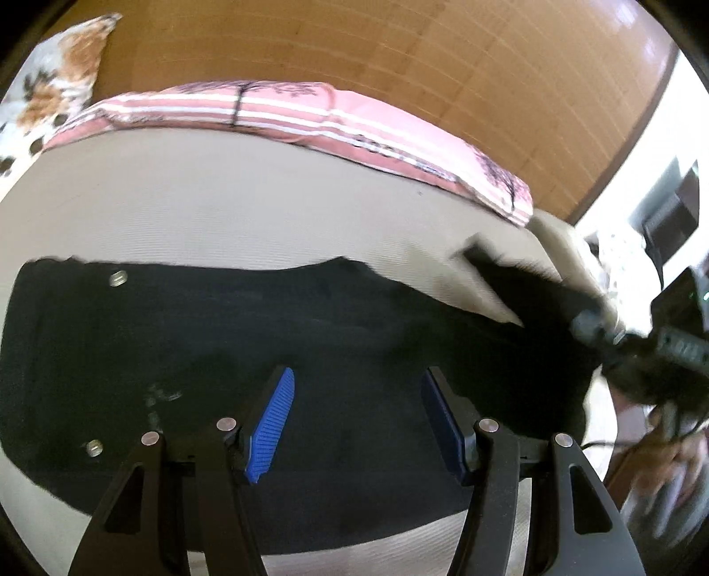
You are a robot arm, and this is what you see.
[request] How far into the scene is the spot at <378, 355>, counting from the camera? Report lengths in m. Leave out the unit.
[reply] 0.218
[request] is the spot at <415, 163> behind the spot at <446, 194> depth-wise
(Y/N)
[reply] N
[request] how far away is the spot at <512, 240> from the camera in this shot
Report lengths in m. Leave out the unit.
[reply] 0.523
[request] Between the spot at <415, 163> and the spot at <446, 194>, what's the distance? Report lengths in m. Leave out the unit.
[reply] 0.108
